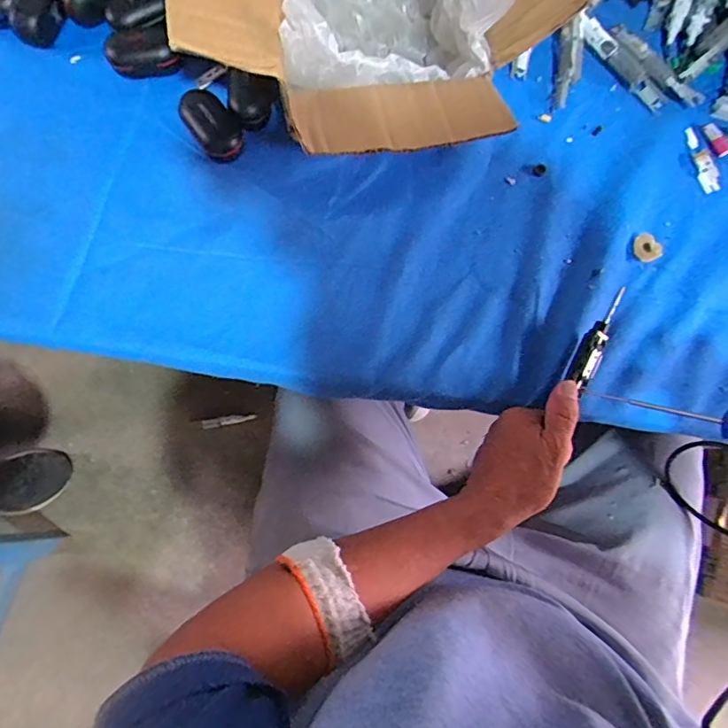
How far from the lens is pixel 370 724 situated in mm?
228

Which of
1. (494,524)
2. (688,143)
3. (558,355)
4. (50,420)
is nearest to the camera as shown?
(494,524)

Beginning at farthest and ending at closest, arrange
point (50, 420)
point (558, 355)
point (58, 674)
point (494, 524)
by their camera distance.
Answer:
point (50, 420) > point (58, 674) > point (558, 355) > point (494, 524)

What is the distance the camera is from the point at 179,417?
3.378ft

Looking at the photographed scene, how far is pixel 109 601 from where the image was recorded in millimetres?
967

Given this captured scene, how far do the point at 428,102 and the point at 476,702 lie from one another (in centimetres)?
36.5

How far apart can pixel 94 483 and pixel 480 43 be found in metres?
0.993

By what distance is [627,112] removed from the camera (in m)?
0.484

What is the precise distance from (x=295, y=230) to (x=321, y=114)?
12.1cm

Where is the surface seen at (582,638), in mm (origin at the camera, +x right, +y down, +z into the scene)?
(170, 213, 408)

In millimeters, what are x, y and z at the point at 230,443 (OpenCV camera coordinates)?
(-258, 154, 1017)

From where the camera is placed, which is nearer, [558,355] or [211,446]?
[558,355]

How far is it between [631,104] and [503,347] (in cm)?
26.4

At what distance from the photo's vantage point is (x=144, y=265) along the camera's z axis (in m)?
0.452

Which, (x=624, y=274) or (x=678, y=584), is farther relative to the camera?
(x=678, y=584)

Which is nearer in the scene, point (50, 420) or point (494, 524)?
point (494, 524)

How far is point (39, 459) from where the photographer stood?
3.250 ft

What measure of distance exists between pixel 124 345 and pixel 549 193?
0.388m

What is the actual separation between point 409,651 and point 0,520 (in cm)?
96.5

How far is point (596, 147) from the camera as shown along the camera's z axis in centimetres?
47.1

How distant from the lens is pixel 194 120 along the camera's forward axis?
1.459 feet

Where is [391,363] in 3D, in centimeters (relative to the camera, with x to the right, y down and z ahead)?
(2.3, 0.0, 43.9)

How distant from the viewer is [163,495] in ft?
3.325
